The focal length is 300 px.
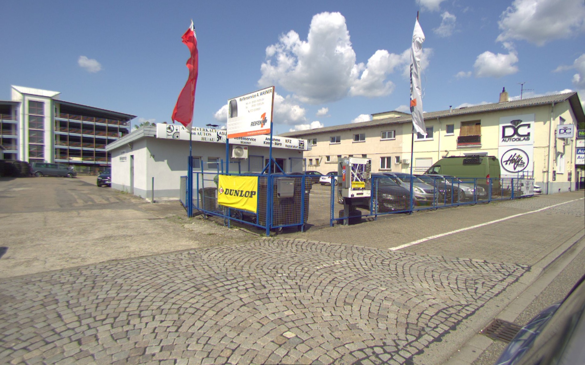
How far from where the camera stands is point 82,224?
8.16 m

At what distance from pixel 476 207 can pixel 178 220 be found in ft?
37.6

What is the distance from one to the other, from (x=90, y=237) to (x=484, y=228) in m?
9.55

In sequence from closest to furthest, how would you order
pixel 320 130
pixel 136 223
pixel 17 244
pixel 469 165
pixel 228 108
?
pixel 17 244
pixel 228 108
pixel 136 223
pixel 469 165
pixel 320 130

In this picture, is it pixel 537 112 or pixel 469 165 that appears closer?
pixel 469 165

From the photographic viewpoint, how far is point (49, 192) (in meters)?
16.1

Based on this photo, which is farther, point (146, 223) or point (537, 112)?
point (537, 112)

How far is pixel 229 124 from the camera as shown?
7.94 meters

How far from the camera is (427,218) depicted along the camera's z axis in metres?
9.32

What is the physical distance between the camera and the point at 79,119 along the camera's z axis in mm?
79672

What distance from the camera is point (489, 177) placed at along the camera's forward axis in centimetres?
1791

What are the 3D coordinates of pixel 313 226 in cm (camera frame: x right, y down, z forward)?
(68, 124, 823)

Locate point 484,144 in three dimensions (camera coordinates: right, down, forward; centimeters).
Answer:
(1819, -313, 2807)

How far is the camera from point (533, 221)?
376 inches

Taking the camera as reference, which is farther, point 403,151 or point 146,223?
point 403,151

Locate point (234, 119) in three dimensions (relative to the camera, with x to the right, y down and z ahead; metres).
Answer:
(-1.38, -1.48, 7.75)

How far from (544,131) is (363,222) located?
25.4 m

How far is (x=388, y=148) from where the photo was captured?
35884 millimetres

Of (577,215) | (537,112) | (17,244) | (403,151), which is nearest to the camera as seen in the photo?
(17,244)

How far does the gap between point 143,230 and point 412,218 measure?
296 inches

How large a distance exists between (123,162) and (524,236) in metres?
18.0

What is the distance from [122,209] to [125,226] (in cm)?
388

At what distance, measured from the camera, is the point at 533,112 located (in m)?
25.2
